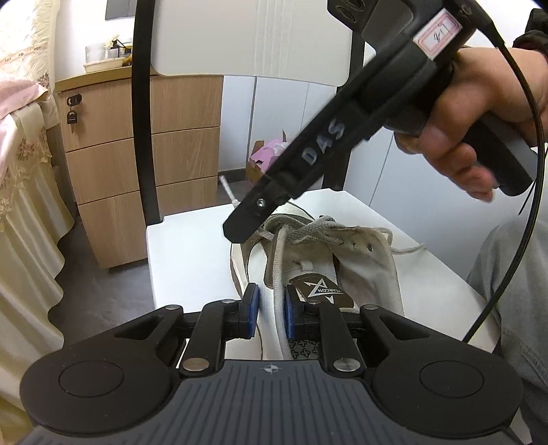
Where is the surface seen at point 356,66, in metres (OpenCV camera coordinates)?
(0.138, -0.263, 0.340)

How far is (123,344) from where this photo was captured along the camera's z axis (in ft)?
0.202

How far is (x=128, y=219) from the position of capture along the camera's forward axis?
24.66 inches

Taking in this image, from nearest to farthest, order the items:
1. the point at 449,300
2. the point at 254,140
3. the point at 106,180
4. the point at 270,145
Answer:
1. the point at 449,300
2. the point at 106,180
3. the point at 270,145
4. the point at 254,140

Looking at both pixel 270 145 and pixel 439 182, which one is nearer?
pixel 439 182

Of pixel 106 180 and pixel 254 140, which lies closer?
pixel 106 180

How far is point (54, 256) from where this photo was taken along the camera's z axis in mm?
464

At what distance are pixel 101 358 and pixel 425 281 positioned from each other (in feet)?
1.098

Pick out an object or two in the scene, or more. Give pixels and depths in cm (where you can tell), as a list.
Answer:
- white chair seat (192, 257): 27.6 cm
- grey lace (279, 274)
- shoe (342, 259)

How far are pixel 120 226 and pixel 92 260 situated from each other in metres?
0.260

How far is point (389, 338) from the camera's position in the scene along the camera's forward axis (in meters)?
0.069

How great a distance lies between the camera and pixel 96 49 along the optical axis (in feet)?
1.750

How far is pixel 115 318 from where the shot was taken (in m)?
0.589

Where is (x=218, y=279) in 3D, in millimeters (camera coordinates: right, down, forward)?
(-54, 51, 256)

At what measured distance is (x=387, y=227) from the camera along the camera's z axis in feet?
1.211

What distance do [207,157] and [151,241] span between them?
42.1 centimetres

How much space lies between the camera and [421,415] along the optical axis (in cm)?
3.8

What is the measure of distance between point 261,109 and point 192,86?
0.557 meters
